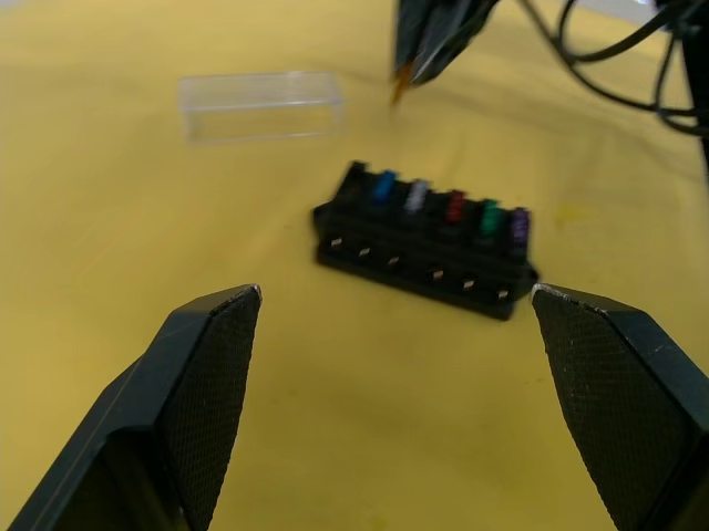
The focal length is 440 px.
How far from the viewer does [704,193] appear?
11.63 inches

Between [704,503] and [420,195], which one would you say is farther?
[420,195]

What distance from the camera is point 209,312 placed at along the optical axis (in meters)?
0.07

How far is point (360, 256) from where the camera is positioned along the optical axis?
8.38 inches

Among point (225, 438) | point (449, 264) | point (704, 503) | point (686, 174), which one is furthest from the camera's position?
point (686, 174)

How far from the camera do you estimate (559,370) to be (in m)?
0.09

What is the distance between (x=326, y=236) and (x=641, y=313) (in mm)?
155

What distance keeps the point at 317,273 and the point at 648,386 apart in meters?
0.17

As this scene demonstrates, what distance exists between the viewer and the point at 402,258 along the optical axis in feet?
0.69

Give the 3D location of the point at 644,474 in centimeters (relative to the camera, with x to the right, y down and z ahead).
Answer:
(4.4, 3.2, 6.4)

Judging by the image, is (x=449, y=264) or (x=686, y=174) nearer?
(x=449, y=264)

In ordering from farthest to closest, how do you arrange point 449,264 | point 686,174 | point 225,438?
point 686,174 > point 449,264 > point 225,438

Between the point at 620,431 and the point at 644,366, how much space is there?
0.041ft

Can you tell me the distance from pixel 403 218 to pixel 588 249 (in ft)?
0.39

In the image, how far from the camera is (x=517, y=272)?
0.653 feet

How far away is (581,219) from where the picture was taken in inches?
10.33

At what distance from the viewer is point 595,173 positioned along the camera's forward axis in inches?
11.42

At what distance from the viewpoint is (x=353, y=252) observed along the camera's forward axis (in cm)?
21.5

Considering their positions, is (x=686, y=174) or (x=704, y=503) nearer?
(x=704, y=503)

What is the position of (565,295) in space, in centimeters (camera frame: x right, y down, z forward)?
(4.3, 0.7, 8.9)

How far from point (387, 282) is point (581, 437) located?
0.14 metres

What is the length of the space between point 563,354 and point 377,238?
12.9 centimetres

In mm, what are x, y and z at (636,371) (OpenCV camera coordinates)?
(43, 17, 66)
